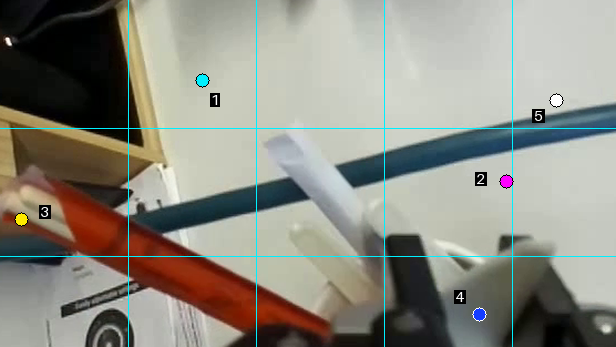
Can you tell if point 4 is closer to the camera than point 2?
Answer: yes
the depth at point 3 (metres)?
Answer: 0.204
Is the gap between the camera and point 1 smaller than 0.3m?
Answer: no
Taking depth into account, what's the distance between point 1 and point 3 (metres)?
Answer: 0.293
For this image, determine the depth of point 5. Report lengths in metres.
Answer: 0.349
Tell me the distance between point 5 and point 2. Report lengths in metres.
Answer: 0.040
